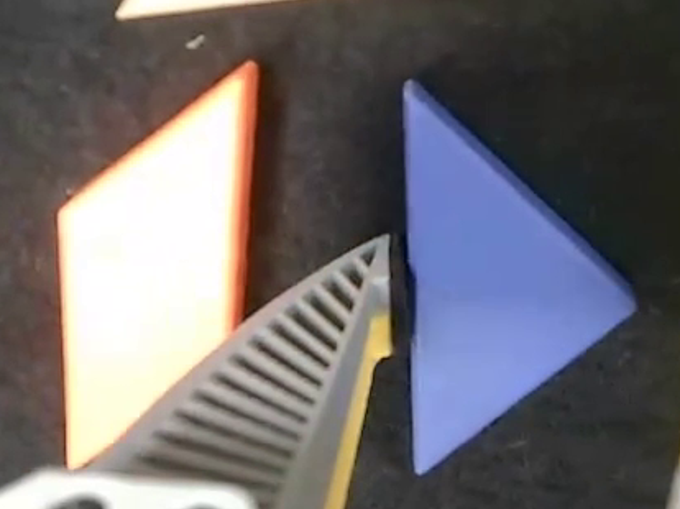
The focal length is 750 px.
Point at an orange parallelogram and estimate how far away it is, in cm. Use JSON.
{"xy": [153, 237], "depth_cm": 10.4}
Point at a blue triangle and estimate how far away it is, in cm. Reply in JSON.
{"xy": [514, 294], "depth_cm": 11.4}
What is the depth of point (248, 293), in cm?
11.9
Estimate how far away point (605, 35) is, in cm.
10.3
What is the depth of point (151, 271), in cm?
10.6
